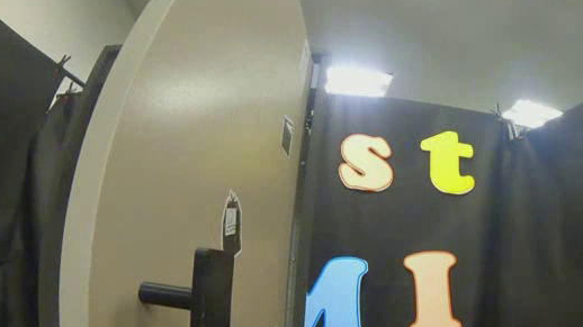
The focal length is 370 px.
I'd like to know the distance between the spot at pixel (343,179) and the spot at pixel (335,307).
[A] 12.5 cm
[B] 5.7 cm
[A] 12.5 cm
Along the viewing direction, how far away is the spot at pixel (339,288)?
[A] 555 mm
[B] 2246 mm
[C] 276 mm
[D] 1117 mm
[C] 276 mm
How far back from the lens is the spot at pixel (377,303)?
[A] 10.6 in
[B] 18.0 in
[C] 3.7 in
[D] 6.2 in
[A] 10.6 in
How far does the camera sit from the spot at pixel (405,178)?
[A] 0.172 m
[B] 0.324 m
[B] 0.324 m
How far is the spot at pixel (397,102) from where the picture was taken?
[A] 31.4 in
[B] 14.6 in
[B] 14.6 in
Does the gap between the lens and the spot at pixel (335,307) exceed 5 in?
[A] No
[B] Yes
[B] Yes
